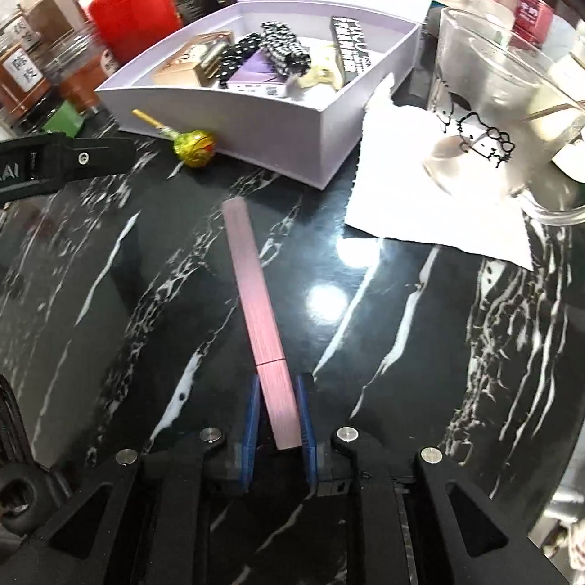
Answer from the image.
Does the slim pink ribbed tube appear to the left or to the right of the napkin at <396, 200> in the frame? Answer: left
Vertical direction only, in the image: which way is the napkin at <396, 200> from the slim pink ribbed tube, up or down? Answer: up
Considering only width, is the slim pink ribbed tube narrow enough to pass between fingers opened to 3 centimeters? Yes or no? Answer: yes
